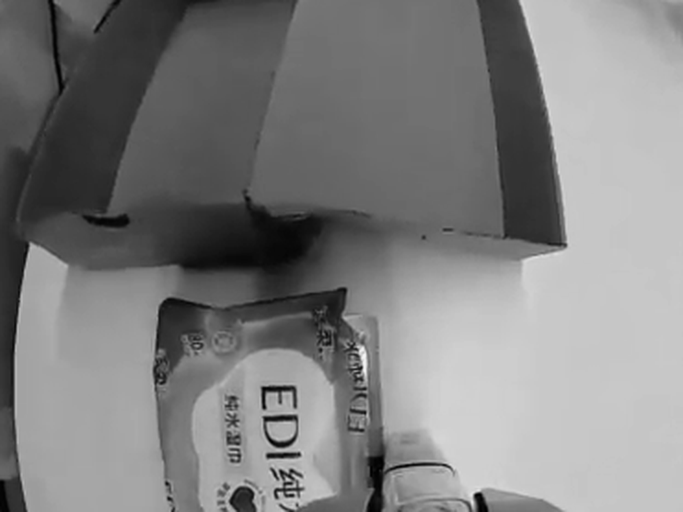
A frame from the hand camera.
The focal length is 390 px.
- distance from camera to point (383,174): 7.3 inches
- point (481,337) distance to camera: 8.4 inches
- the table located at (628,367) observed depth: 7.8 inches
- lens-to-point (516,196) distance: 8.4 inches
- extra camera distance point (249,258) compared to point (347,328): 1.7 inches
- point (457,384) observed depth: 8.2 inches
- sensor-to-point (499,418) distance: 7.8 inches
